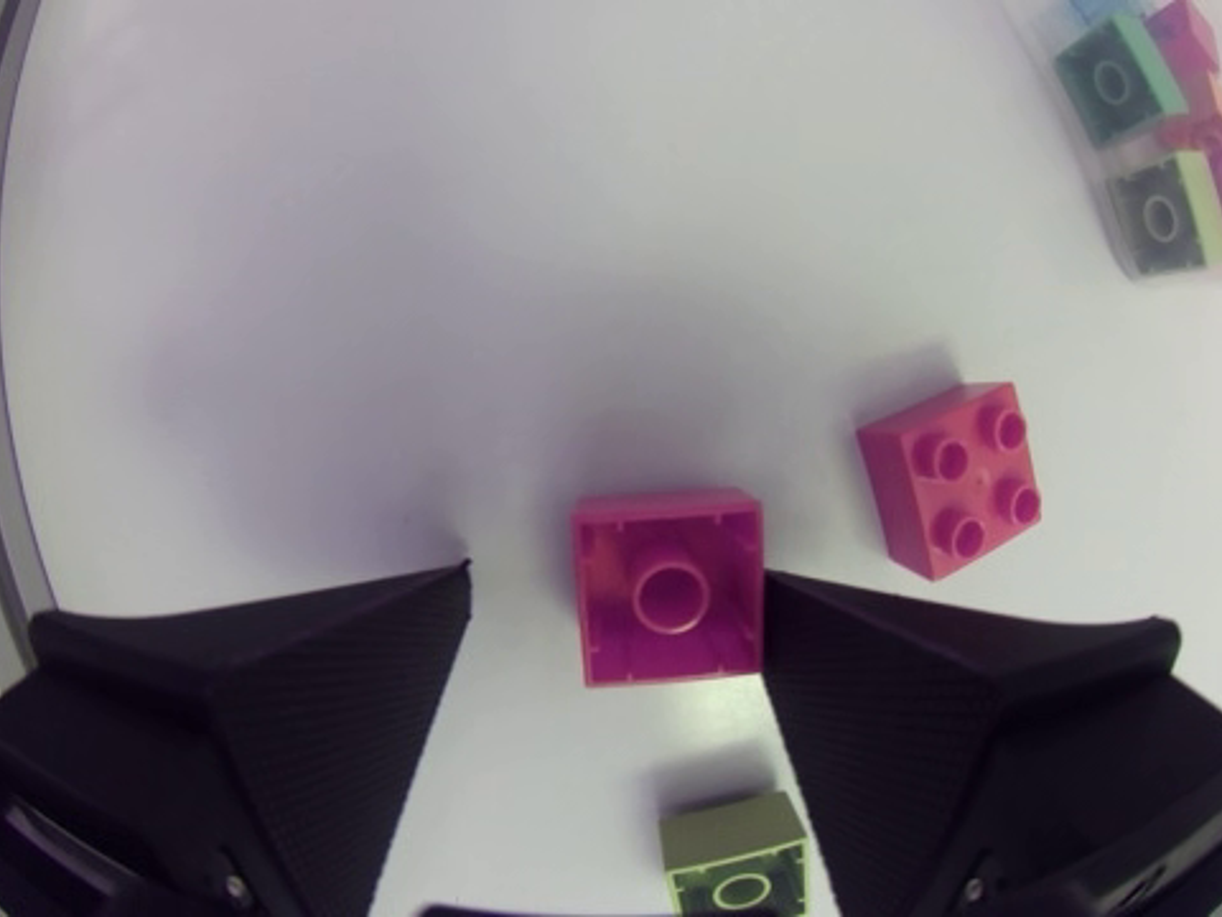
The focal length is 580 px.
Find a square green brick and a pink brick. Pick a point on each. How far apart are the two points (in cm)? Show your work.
Square green brick: at (734, 844), depth ≈ 9.9 cm
Pink brick: at (668, 546), depth ≈ 10.3 cm
Gap in the image plane ≈ 7.0 cm
Depth gap = 10.3 - 9.9 = 0.4 cm
Distance = sqrt(gap in the image plane^2 + depth gap^2) = sqrt(7.0^2 + 0.4^2) = 7.0 cm
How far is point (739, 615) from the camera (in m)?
0.102
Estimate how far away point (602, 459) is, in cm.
11.5
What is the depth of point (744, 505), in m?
0.095
